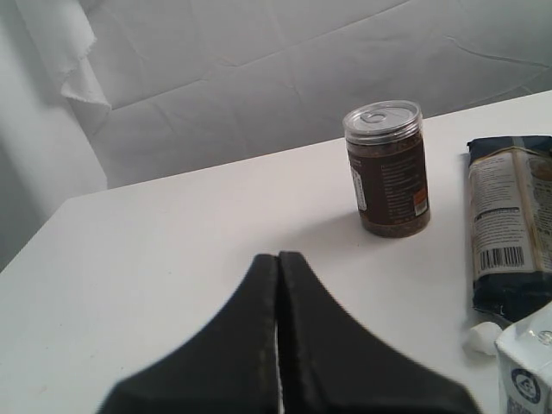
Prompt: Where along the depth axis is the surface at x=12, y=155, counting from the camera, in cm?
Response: 73.8cm

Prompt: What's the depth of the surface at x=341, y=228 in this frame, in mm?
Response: 457mm

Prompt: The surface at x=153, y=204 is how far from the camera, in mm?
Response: 621mm

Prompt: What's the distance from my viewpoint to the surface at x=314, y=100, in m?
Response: 0.838m

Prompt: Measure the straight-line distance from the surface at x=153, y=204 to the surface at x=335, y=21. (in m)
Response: 0.456m

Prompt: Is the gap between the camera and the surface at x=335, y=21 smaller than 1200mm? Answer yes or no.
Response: Yes

